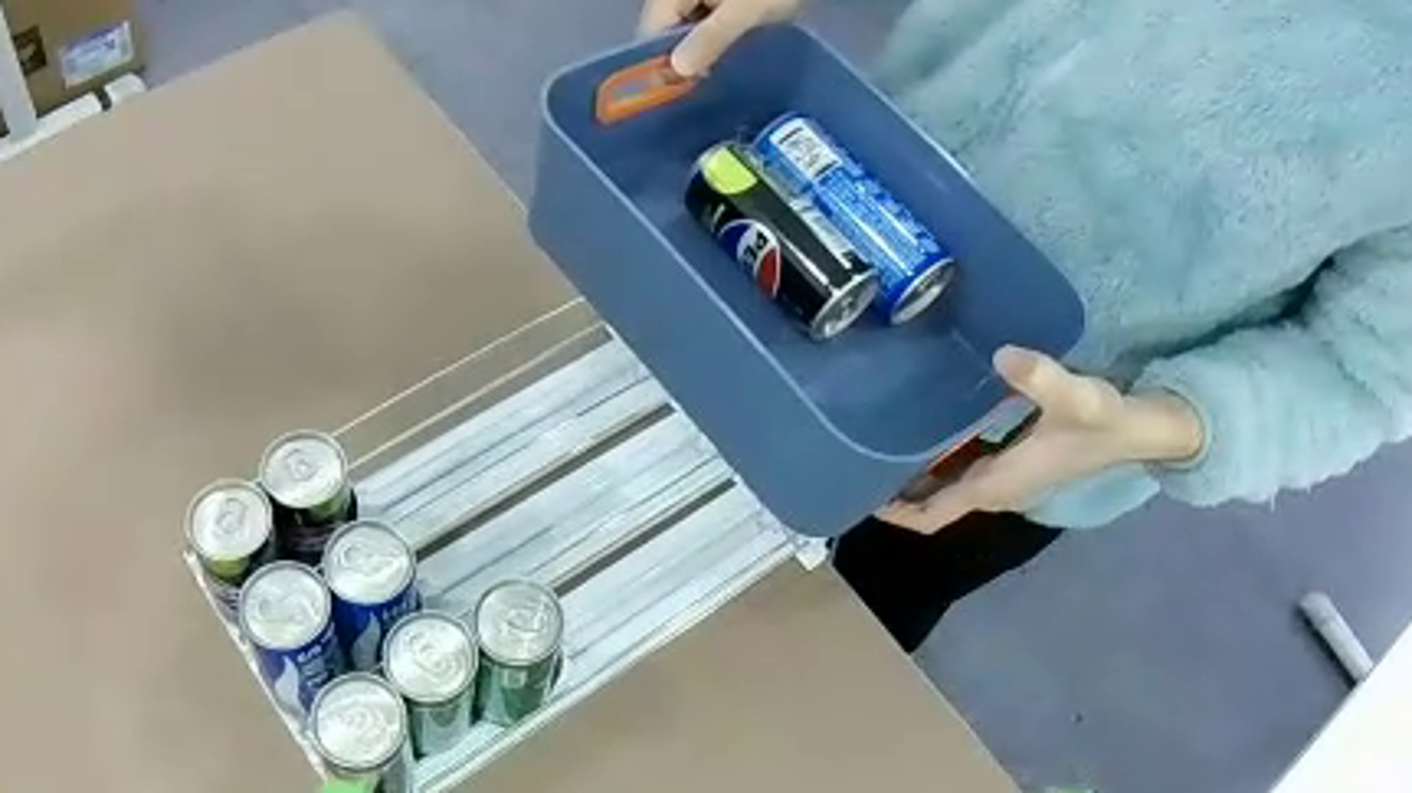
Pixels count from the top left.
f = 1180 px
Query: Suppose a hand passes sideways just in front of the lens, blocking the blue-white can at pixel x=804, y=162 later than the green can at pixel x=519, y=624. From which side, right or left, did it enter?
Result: left
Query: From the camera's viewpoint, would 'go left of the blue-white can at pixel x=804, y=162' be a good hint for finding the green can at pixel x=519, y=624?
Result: yes
